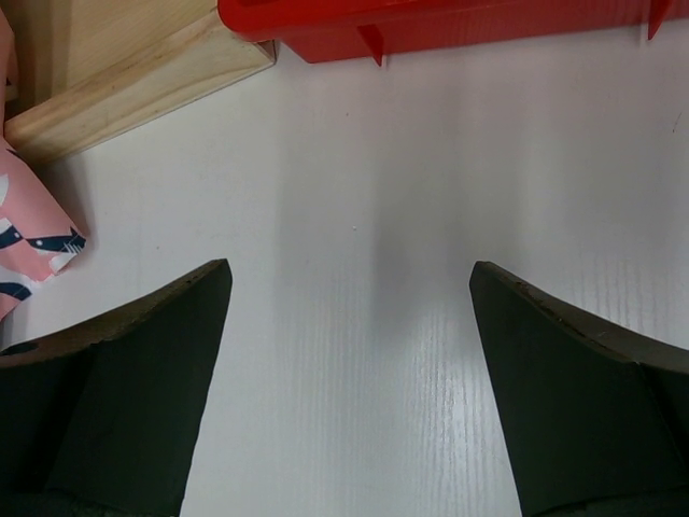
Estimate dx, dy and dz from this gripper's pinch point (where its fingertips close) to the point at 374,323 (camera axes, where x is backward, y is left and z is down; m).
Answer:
(-0.093, -0.017, 0.022)

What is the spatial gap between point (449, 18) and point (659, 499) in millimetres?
206

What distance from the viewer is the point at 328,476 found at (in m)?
0.243

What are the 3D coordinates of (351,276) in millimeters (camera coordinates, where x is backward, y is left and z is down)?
(-250, -3, 12)

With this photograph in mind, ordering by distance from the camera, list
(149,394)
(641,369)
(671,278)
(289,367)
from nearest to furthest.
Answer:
(641,369) < (149,394) < (671,278) < (289,367)

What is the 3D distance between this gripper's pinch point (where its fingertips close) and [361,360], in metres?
0.103

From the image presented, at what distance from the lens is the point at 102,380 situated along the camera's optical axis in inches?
3.09

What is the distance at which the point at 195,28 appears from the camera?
0.253m

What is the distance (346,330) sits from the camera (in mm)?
248

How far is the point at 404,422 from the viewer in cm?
23.0

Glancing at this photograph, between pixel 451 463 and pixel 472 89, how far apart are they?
20.0cm

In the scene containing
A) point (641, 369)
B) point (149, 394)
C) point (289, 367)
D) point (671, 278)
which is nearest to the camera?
point (641, 369)

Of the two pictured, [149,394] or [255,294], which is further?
[255,294]

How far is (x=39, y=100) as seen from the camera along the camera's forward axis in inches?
14.54

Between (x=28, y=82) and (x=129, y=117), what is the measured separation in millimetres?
148

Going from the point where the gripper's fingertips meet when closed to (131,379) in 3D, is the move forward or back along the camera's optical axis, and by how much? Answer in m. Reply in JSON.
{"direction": "back", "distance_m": 0.059}

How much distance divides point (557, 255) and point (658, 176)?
57mm

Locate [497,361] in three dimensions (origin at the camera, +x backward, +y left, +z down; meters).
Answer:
(-0.132, -0.047, 0.033)

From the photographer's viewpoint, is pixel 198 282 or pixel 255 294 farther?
pixel 255 294

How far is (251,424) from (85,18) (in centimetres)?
35.2

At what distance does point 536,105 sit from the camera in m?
0.222

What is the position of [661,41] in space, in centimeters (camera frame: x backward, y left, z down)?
(-20.5, -15.2, -10.2)

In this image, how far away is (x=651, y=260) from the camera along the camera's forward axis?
7.71 inches

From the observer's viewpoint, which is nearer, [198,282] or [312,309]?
[198,282]

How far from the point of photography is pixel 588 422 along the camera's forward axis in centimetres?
8.1

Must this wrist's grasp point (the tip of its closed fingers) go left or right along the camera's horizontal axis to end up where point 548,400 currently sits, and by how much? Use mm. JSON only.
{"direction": "right", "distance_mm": 48}

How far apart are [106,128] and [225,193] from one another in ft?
0.379
